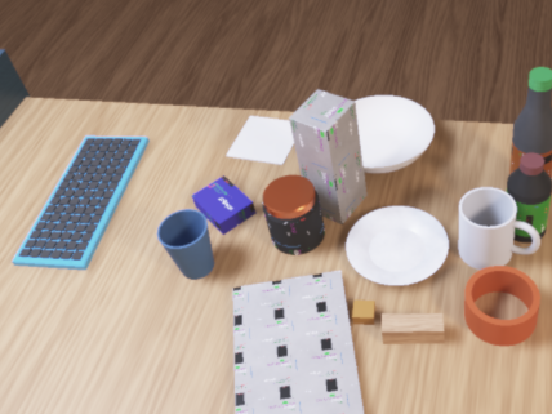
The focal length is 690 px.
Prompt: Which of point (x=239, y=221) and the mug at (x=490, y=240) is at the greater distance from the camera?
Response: Point (x=239, y=221).

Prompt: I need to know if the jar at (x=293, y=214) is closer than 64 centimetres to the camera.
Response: No.

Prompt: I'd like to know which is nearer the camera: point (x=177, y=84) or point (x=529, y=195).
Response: Point (x=529, y=195).

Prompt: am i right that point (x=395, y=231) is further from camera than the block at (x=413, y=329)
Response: Yes.

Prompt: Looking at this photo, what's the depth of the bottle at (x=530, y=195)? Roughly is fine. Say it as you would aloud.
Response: Ninety-two centimetres.

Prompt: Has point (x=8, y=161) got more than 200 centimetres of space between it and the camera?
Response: No.

